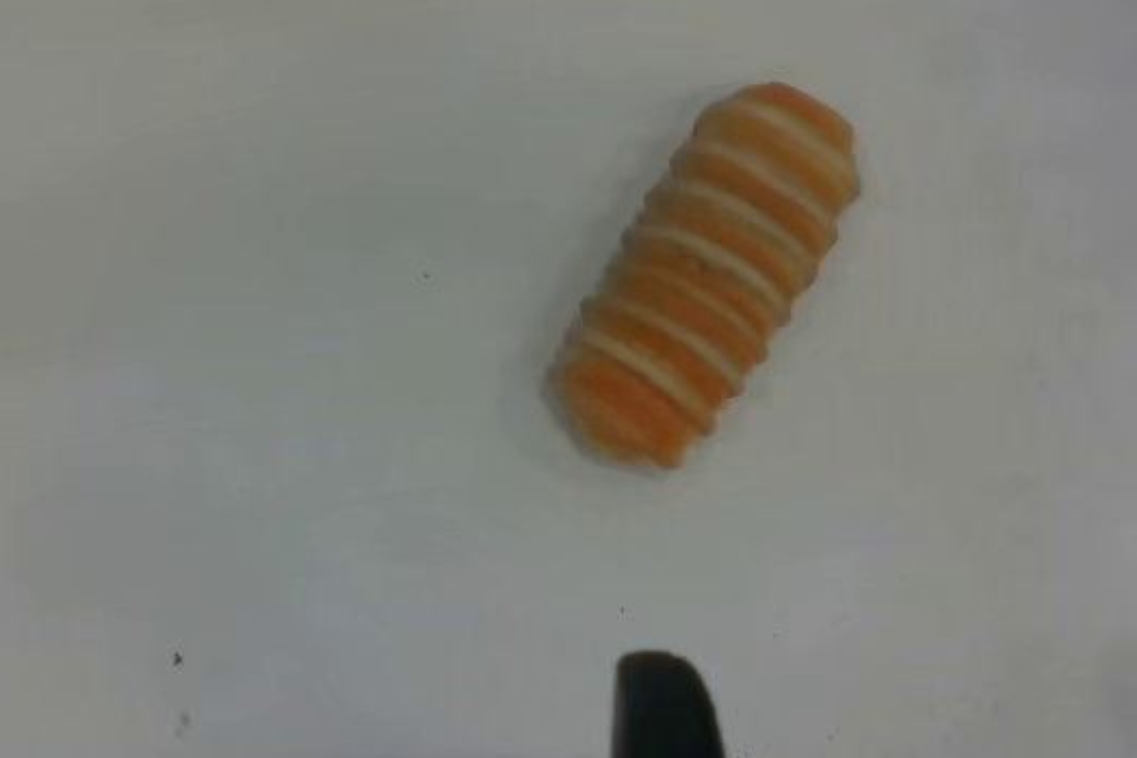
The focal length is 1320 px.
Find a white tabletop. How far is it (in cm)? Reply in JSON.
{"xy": [76, 345], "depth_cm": 48.6}
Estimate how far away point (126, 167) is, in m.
0.504
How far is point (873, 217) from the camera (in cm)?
49.1
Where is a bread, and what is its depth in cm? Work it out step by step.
Location: (704, 276)
Opposite edges: (599, 455), (813, 98)
Size in pixels = √((813 - 599)² + (455 - 98)²) = 416 px
Actual size ≈ 14.8 cm
Distance from the camera = focal length × actual size / size in pixels = 1320 × 14.8 / 416 = 47.0 cm
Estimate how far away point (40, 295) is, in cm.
49.2
